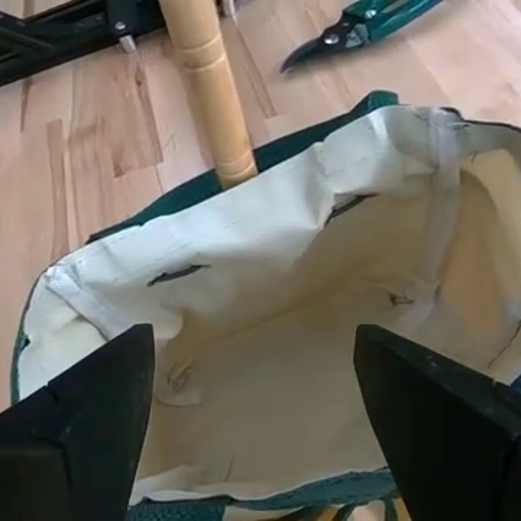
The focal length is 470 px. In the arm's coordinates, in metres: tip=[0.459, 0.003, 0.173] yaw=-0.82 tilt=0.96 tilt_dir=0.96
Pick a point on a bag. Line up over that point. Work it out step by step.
Bag: pixel (414, 226)
Spot straight below the gripper: (330, 462)
Error right in the image ≈ 0.054 m
Error up in the image ≈ 0.081 m
Image right, in the arm's axes = (cos(yaw), sin(yaw)) = (cos(-0.82), sin(-0.82)) = (0.682, -0.731)
Image up, in the arm's axes = (-sin(yaw), cos(yaw)) = (0.731, 0.682)
Move = error right * image right + error up * image up = 0.054 * (0.682, -0.731) + 0.081 * (0.731, 0.682) = (0.096, 0.016) m
New position = tip + move = (0.459, 0.003) + (0.096, 0.016) = (0.555, 0.019) m
Length of the move = sqrt(0.096^2 + 0.016^2) = 0.097 m
Already lined up (within 0.02 m)? 0.097 >= 0.02, so no
